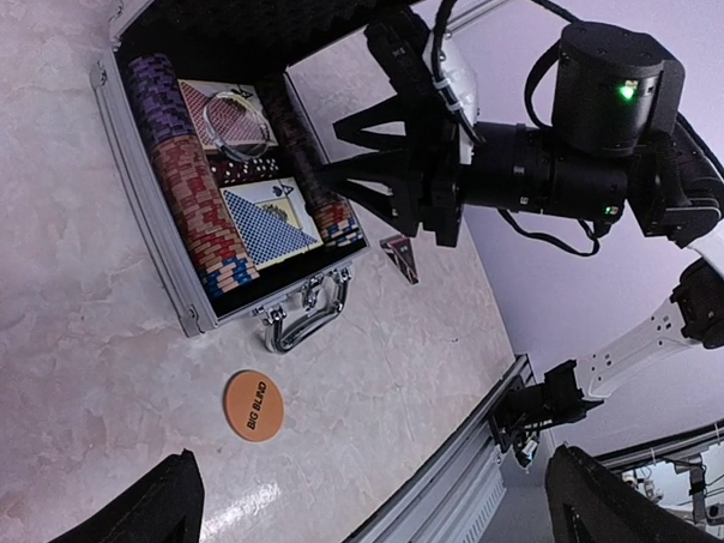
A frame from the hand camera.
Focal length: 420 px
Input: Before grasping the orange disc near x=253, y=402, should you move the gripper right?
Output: No
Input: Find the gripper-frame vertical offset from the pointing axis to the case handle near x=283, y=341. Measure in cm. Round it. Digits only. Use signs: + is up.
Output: -9
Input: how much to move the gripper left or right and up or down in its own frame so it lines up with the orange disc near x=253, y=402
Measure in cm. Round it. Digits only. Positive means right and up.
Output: [-8, -11]
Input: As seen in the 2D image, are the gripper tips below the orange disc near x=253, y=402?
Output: Yes
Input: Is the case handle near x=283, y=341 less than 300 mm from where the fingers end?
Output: Yes
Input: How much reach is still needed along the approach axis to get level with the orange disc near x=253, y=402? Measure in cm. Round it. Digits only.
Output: 14
